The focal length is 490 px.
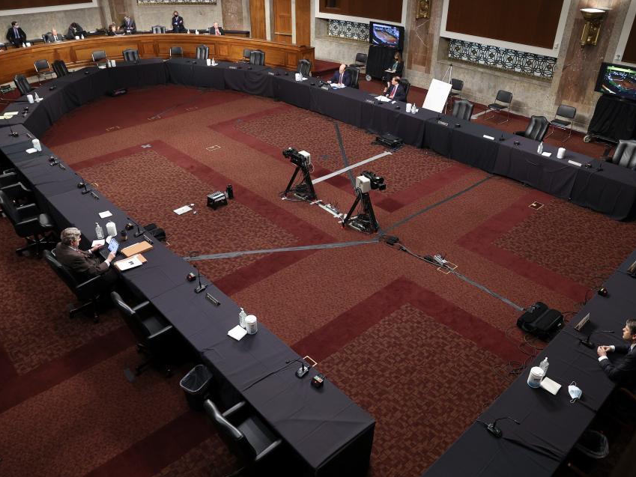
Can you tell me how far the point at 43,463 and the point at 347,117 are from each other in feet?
34.8

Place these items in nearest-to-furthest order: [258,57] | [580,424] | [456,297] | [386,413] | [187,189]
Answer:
1. [580,424]
2. [386,413]
3. [456,297]
4. [187,189]
5. [258,57]

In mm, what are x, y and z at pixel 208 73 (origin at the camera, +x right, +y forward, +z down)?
(-3547, 16186, -5378)

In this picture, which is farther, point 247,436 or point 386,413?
point 386,413

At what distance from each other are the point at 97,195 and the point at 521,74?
12215 millimetres

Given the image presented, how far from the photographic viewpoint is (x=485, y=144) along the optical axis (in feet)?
35.4

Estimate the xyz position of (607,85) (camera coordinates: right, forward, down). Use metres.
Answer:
(7.16, 12.03, -3.79)

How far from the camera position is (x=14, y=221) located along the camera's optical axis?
307 inches

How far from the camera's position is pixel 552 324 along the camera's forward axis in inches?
260

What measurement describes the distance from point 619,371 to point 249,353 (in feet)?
12.5

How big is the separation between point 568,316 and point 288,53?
13554 mm

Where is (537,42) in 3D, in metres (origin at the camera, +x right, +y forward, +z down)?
(5.99, 13.32, -5.36)

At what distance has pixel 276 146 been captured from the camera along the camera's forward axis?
484 inches

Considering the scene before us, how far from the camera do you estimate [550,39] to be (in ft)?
42.7

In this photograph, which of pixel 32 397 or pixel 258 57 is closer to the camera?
pixel 32 397

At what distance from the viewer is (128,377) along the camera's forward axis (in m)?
6.16

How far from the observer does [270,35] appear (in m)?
20.9

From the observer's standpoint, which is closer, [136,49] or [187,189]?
[187,189]

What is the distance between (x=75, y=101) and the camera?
14.6m

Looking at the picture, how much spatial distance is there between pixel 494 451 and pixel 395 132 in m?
9.31

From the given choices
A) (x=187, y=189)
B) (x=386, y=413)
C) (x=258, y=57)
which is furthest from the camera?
(x=258, y=57)

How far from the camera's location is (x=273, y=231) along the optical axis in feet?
29.4

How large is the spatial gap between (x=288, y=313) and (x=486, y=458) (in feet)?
11.7
